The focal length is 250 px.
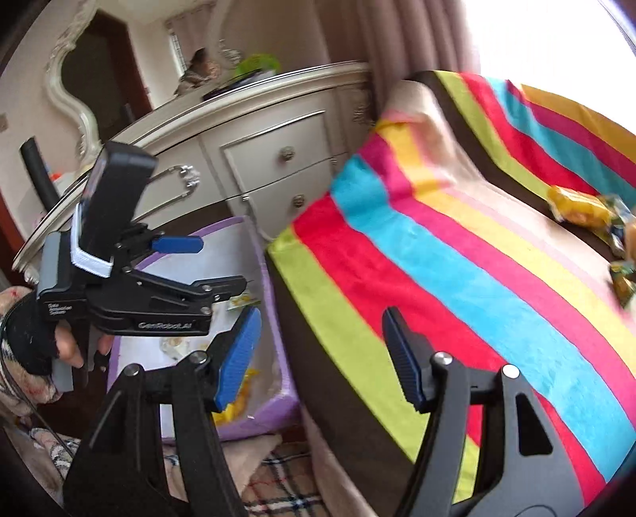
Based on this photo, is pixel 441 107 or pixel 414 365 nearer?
pixel 414 365

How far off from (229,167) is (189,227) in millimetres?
171

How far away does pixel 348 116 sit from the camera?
1.478 feet

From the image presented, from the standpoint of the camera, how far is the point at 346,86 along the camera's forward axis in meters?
0.405

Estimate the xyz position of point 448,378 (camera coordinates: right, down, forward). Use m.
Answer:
(0.040, 0.041, 0.062)

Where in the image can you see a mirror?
(80,100)

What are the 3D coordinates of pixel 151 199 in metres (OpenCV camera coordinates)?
(-0.360, -0.102, 0.422)

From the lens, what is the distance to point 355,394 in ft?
0.541

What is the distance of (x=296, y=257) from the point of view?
0.295 m

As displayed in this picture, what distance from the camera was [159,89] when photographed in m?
2.162

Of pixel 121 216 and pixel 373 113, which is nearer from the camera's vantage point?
pixel 121 216

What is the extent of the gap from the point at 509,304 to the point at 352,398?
167mm

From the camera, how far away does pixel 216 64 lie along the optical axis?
0.580 meters

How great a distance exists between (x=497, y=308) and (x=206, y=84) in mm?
915

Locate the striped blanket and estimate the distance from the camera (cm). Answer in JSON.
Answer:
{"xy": [457, 278], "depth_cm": 21.7}

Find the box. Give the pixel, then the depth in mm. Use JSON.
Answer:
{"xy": [280, 398], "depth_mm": 159}

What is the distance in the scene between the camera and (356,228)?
12.20 inches

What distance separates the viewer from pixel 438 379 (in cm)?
6.6

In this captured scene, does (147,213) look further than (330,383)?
Yes

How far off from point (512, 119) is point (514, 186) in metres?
0.155
